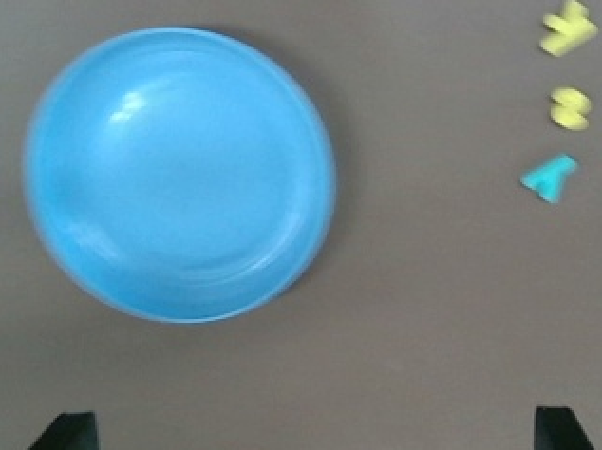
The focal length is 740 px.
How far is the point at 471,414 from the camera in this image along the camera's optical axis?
21.47 inches

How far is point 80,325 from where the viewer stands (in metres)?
0.55

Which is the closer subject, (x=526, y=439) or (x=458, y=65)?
(x=458, y=65)

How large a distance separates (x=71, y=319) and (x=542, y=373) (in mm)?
341

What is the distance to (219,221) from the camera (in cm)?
51.5

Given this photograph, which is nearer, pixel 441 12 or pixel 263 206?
pixel 441 12

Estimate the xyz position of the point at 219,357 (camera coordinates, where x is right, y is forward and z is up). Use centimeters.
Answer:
(-5.7, 55.1, -9.4)

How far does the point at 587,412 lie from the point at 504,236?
0.492 ft

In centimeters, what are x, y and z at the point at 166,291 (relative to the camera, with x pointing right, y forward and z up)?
(-9.2, 52.8, -4.5)

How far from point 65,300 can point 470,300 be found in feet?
0.94

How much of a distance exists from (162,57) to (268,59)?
73mm

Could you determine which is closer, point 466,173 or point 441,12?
point 441,12

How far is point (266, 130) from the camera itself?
0.49 meters

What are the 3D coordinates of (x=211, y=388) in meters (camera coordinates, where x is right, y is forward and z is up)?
(-0.063, 0.559, -0.117)

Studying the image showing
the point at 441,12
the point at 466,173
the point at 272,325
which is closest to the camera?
the point at 441,12

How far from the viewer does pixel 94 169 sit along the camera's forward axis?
0.51 m

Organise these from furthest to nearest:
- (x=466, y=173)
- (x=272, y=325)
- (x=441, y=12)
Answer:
(x=272, y=325)
(x=466, y=173)
(x=441, y=12)

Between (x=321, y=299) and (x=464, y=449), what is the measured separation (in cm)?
15.7

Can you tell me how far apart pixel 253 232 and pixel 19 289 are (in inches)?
6.91

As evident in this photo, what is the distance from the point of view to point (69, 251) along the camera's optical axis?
516 mm

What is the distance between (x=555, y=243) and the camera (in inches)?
19.74

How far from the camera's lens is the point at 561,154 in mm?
483

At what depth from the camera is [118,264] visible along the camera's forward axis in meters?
0.53
